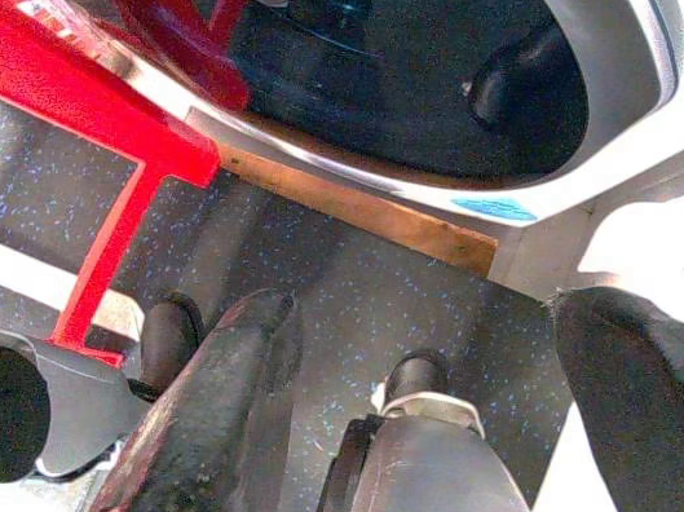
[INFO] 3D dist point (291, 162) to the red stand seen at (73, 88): 12.4 in
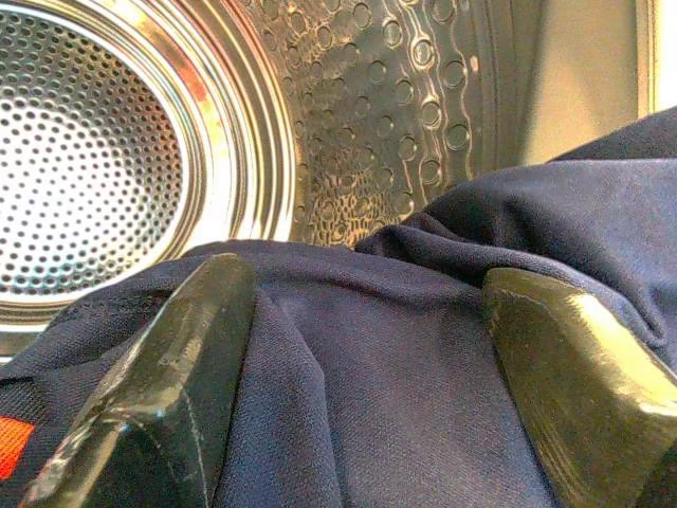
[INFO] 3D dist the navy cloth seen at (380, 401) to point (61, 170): 22.2 in
